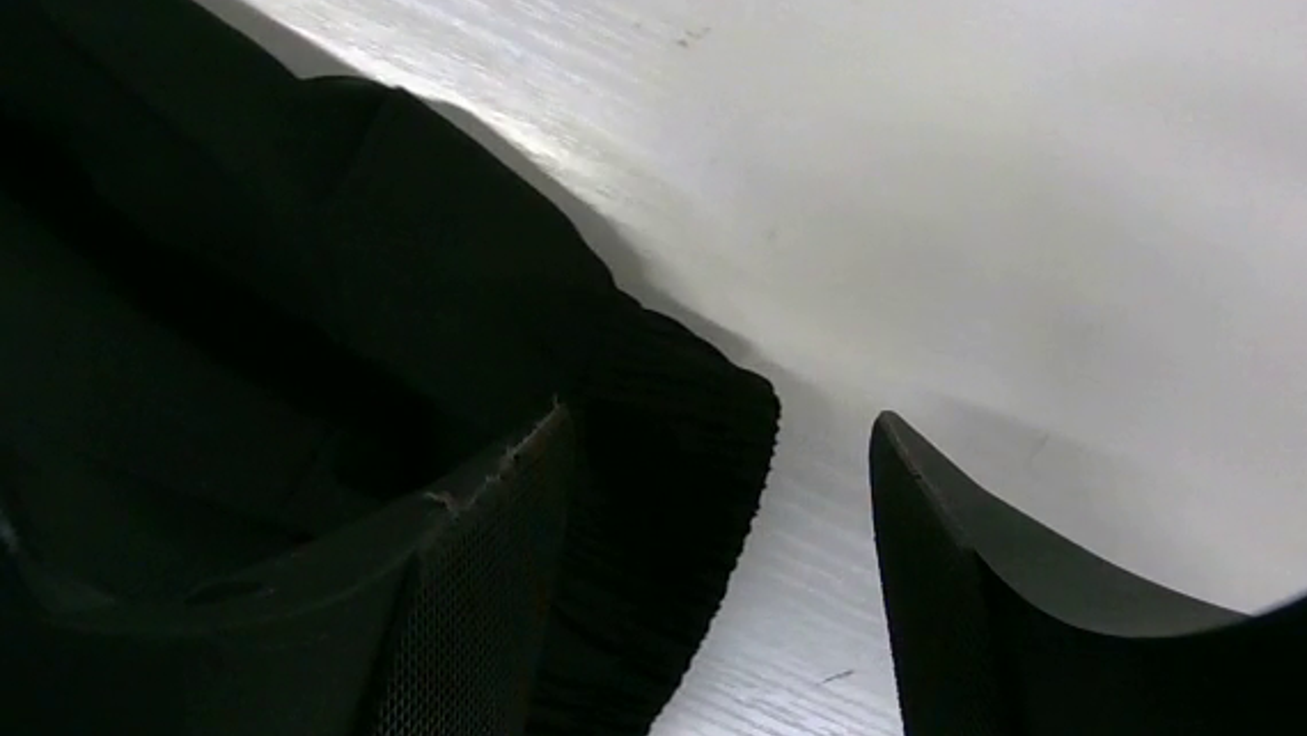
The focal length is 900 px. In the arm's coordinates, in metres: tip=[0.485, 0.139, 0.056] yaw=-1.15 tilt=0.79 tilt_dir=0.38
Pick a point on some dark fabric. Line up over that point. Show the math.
Dark fabric: pixel (287, 301)
Going straight down, the gripper lands at: (718, 399)
Gap right in the picture ~ -0.083 m
Gap up in the picture ~ 0.021 m
Picture right, in the arm's axes = (cos(yaw), sin(yaw)) = (cos(-1.15), sin(-1.15)) = (0.408, -0.913)
Picture up, in the arm's axes = (-sin(yaw), cos(yaw)) = (0.913, 0.408)
Move = gap right * picture right + gap up * picture up = -0.083 * (0.408, -0.913) + 0.021 * (0.913, 0.408) = (-0.015, 0.084) m
Target = tip + move = (0.485, 0.139) + (-0.015, 0.084) = (0.470, 0.223) m
Distance to move = sqrt((-0.015)**2 + 0.084**2) = 0.085 m
Already lined up (within 0.02 m)? 0.085 >= 0.02, so no
